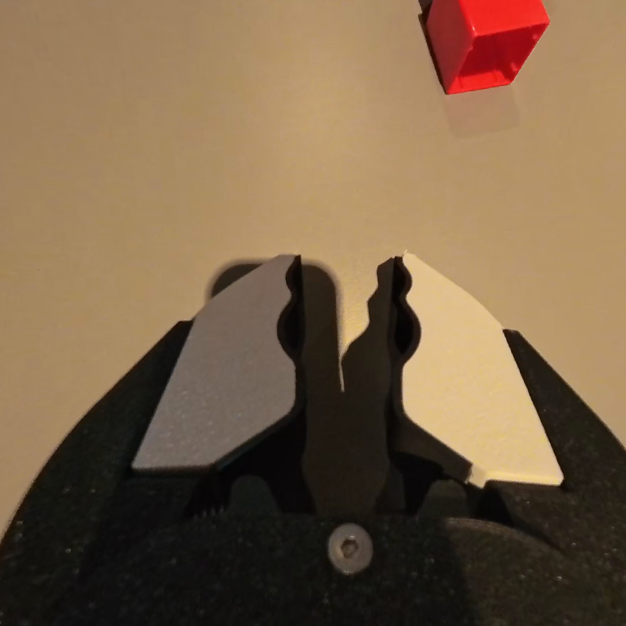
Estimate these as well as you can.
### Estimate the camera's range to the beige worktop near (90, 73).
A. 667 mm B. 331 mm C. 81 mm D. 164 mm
D. 164 mm

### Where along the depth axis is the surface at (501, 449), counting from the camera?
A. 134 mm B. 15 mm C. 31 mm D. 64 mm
D. 64 mm

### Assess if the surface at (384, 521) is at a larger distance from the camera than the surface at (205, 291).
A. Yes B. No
B. No

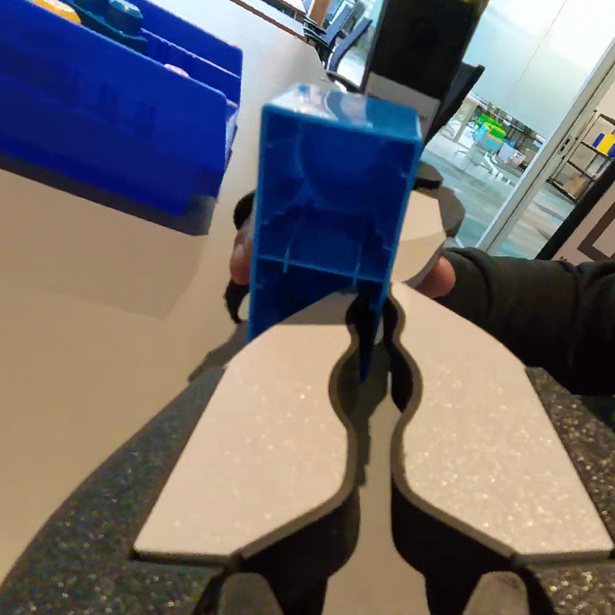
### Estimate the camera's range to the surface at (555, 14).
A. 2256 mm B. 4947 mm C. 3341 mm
C. 3341 mm

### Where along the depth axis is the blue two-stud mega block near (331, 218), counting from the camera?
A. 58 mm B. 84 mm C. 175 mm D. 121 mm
D. 121 mm

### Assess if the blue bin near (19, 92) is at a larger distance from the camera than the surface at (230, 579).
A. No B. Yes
B. Yes

